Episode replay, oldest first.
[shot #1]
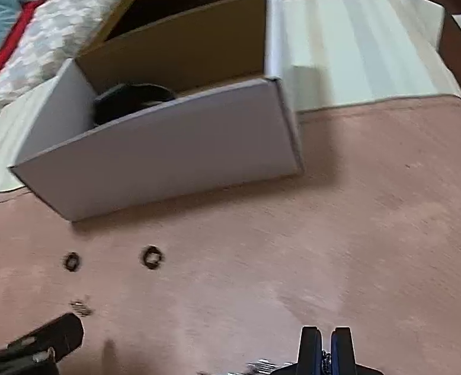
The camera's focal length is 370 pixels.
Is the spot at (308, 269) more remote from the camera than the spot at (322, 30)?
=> No
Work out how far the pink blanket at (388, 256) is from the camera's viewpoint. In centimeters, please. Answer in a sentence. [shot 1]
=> From the lens, the pink blanket at (388, 256) is about 16.7 cm away.
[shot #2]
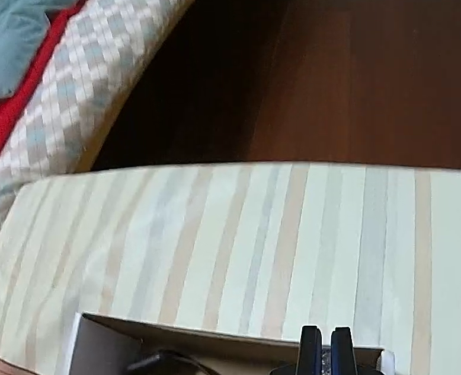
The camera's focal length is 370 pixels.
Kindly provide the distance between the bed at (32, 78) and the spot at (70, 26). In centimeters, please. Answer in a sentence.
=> The segment joining the bed at (32, 78) and the spot at (70, 26) has a length of 15.8 cm.
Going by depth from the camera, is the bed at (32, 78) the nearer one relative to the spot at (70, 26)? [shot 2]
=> Yes
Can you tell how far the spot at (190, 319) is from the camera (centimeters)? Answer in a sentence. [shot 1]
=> Measured from the camera, the spot at (190, 319) is 18.4 cm away.
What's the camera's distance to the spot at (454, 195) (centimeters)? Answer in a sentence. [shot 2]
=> In camera coordinates, the spot at (454, 195) has a depth of 23.1 cm.
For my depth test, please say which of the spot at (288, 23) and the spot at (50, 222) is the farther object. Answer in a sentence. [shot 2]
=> Between the spot at (288, 23) and the spot at (50, 222), the object deeper in the scene is the spot at (288, 23).
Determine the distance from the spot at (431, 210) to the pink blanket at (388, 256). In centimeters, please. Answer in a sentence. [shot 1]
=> The spot at (431, 210) and the pink blanket at (388, 256) are 3.7 cm apart.
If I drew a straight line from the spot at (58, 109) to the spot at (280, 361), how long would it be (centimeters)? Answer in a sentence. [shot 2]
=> In the real scene, the spot at (58, 109) and the spot at (280, 361) are separated by 48.3 cm, point to point.
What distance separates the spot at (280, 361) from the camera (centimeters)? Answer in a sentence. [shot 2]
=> The spot at (280, 361) is at a depth of 20.2 cm.
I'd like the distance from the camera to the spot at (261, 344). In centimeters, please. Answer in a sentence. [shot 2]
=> The depth of the spot at (261, 344) is 16.1 cm.
